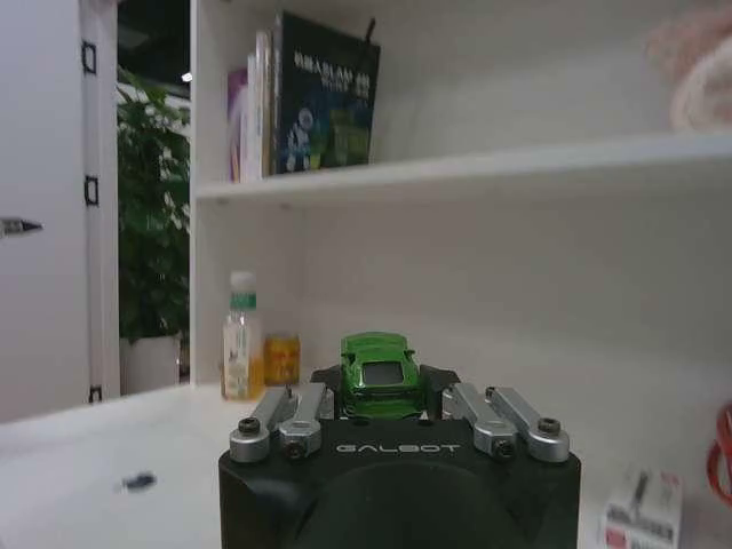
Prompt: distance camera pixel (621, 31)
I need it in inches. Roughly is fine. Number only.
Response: 20

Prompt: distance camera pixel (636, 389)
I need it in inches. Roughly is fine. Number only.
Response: 21

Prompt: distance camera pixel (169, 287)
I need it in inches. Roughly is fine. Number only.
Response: 92

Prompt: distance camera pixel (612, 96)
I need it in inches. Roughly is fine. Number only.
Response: 21

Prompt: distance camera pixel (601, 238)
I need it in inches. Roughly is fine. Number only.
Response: 22

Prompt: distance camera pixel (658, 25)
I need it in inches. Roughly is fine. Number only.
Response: 19

